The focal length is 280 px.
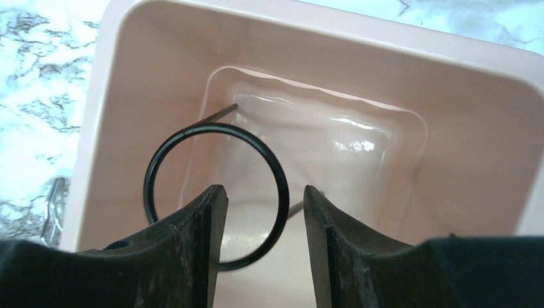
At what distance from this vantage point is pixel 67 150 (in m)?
0.303

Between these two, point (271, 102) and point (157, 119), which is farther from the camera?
point (271, 102)

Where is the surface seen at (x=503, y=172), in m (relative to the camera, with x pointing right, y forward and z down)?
(0.107, 0.127, 0.008)

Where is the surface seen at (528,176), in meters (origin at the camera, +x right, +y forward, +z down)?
(0.106, 0.115, 0.009)

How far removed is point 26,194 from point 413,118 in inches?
16.19

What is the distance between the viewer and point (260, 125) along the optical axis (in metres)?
0.267

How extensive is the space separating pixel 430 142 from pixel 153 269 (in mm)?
204

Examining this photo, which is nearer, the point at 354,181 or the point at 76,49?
the point at 354,181

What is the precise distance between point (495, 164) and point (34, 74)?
0.416m

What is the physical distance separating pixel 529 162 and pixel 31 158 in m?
0.427

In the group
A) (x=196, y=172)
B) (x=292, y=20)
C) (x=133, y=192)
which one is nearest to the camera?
(x=292, y=20)

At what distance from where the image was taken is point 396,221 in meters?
0.227

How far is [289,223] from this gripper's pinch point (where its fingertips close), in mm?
133

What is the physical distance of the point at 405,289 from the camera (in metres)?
0.041

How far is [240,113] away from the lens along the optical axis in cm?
26.9

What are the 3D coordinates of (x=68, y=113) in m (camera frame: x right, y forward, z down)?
(-0.223, 0.299, -0.045)

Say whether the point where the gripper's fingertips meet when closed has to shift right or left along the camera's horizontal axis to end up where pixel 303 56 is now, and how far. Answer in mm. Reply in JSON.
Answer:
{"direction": "right", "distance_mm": 22}

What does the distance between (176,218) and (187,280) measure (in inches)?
0.85

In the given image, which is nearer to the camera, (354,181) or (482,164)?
(482,164)

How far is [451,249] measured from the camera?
33 mm

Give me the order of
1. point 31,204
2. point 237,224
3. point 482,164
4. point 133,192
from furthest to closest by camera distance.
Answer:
point 31,204, point 237,224, point 133,192, point 482,164

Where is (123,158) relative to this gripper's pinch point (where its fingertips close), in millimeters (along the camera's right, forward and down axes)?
(-80, 7, -17)

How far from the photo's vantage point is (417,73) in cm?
13.3

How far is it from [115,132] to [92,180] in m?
0.027

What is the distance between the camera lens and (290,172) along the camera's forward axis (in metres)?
0.267

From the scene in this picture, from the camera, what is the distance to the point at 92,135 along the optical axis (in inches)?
5.38

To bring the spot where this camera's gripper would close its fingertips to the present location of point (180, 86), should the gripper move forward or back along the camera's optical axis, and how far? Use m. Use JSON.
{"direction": "forward", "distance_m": 0.039}
